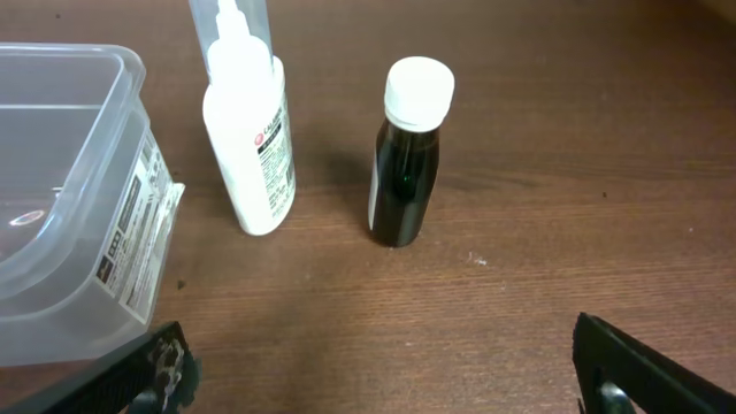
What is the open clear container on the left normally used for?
Storing or holding things
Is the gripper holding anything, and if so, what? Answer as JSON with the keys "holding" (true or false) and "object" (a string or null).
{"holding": false, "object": null}
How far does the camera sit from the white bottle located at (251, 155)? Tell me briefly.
18.2 cm, roughly.
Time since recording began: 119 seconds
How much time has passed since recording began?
119 seconds
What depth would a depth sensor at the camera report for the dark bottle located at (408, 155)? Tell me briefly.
Close to 18.1 cm.
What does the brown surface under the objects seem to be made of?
It seems to be made of wood.
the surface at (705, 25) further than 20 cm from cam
Yes
